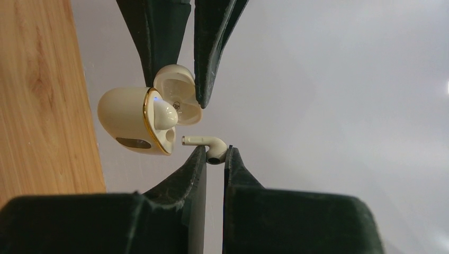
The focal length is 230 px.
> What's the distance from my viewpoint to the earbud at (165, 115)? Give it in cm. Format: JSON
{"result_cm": 11.6}
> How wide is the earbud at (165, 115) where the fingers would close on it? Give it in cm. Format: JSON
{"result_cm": 1.2}
